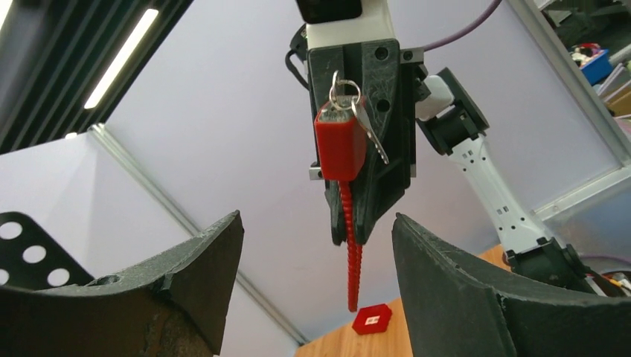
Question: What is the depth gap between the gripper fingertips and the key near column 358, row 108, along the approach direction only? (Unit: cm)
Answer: 3.5

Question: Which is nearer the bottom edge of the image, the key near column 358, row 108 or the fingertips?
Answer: the fingertips

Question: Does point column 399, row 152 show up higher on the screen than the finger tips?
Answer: yes

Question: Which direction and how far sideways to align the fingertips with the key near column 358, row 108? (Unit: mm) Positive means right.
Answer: 18

